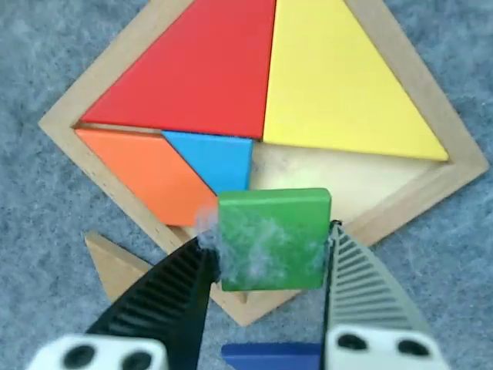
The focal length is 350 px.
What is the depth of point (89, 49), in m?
0.128
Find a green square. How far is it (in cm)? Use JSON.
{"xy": [273, 259], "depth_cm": 11.8}
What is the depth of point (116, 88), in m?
0.123
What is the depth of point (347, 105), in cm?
12.1
